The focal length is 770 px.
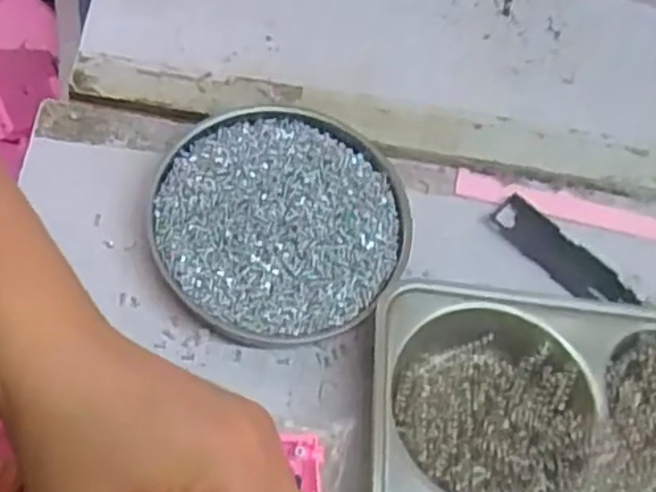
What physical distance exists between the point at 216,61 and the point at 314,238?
13.6 cm

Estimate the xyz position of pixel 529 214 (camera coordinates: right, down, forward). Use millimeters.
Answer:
(113, -17, 458)

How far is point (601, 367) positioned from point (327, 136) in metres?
0.185

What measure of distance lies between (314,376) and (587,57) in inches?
10.86

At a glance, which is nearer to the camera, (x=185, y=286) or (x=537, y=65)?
(x=185, y=286)

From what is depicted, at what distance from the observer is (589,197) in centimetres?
46.8

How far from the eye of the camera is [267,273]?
0.393 meters

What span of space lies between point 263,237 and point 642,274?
216mm

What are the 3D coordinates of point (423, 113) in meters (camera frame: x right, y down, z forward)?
(0.055, -0.077, 0.471)

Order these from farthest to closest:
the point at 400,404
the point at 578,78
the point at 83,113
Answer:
1. the point at 578,78
2. the point at 83,113
3. the point at 400,404

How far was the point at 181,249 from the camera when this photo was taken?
1.277ft

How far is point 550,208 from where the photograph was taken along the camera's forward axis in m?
0.461

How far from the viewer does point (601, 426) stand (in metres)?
0.368

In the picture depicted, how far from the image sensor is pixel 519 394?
15.14 inches

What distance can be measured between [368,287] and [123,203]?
141 mm

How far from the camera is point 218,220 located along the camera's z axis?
0.398 meters

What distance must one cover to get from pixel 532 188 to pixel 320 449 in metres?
0.211

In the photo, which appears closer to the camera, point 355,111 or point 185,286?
point 185,286

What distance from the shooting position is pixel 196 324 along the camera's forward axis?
0.388 metres

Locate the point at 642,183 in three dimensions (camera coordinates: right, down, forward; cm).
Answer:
(18.1, -3.5, 47.7)

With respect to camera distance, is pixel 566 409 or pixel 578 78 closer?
pixel 566 409

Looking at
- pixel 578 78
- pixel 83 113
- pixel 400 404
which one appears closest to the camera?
pixel 400 404

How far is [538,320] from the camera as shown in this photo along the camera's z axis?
0.395m
